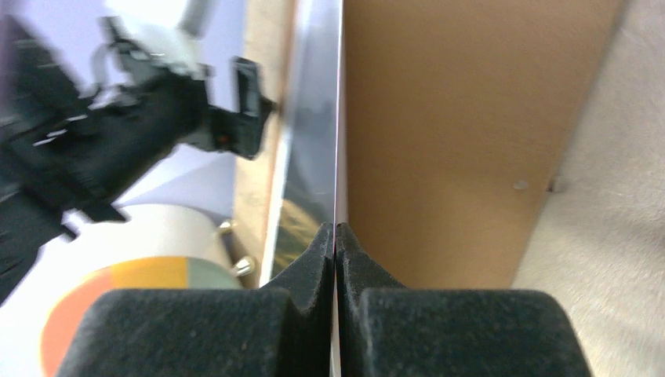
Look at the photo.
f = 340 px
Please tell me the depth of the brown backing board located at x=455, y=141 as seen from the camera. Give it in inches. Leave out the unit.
7.9

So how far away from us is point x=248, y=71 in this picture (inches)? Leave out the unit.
10.9

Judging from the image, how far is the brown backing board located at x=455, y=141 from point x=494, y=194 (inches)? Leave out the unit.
1.5

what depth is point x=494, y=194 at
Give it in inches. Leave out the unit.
7.2

